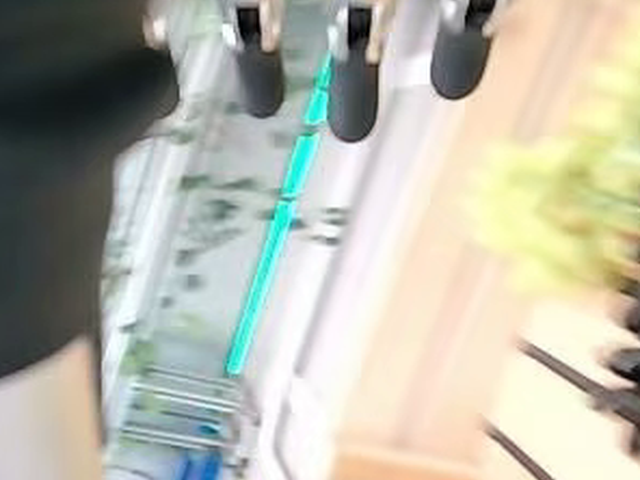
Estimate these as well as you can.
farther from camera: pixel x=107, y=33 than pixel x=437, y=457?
no
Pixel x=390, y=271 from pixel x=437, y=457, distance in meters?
roughly 0.122 m
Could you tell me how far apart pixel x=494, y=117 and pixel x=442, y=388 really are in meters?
roughly 0.152 m
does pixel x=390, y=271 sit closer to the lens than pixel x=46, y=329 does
no
